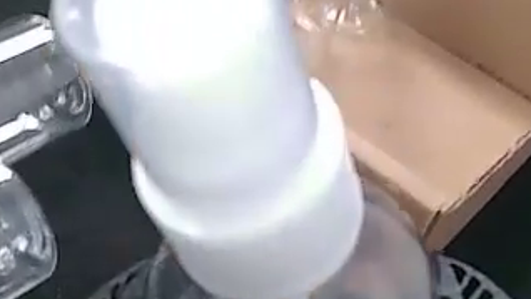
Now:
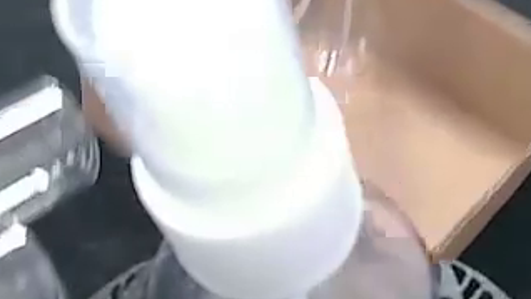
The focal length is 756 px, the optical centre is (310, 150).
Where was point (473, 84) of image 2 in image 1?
[489, 43]
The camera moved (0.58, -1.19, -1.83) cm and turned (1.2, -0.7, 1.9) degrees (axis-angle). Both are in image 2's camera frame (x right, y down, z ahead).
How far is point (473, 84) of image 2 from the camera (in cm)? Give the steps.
In image 1: (489, 43)
Lens distortion: small
Without the rotation = (489, 43) rotated by (-1.2, 0.7, -1.9) degrees = (495, 53)
Disparity in y = 53 - 84 = -31 px
Pixels from centre = 53 - 150 = -97 px
Depth = (focal length * move down - pixels from centre * move ahead) / disparity = (756 * (-1.19) - (-97) * (-1.83)) / (-31) = (-899.64 - 177.51) / (-31) = -1077.15 / (-31) = 34.7 cm
